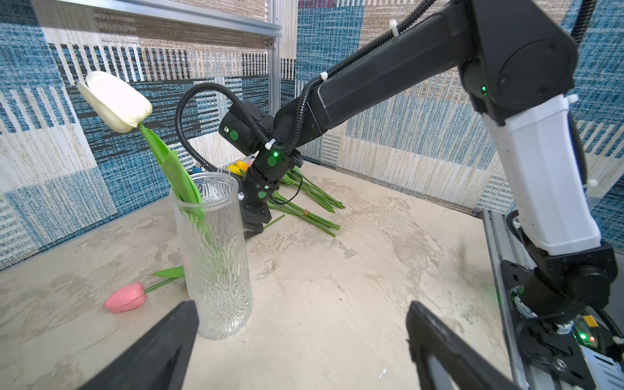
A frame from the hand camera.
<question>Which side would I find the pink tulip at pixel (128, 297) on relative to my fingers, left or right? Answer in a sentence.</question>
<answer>With respect to the fingers, the pink tulip at pixel (128, 297) is located on the left.</answer>
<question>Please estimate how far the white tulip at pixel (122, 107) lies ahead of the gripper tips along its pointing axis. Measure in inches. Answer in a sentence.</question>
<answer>The remaining forward travel before the fingers are even with the white tulip at pixel (122, 107) is 4.3in.</answer>
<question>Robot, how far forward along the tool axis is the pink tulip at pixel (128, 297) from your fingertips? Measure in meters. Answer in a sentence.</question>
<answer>Looking down the gripper's axis, the fingertips are behind the pink tulip at pixel (128, 297) by 0.155m.</answer>
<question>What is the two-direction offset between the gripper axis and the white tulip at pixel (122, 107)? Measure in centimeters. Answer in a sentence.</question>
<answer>The alignment correction needed for the white tulip at pixel (122, 107) in the gripper's own frame is 12.9cm left and 6.5cm up.</answer>
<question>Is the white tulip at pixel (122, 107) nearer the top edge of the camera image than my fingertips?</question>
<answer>Yes.</answer>
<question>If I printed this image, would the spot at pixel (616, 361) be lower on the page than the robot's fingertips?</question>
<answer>Yes.</answer>
